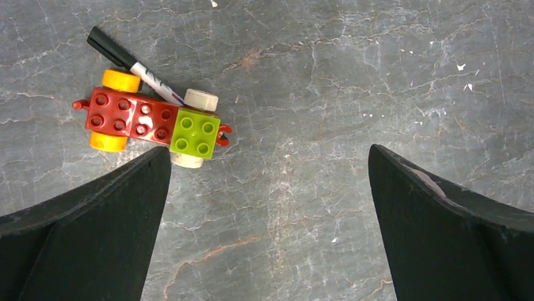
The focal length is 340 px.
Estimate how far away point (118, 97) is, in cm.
25.5
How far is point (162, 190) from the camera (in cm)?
13.8
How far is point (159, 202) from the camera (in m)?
0.135
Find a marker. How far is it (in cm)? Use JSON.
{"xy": [102, 43], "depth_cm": 26.7}
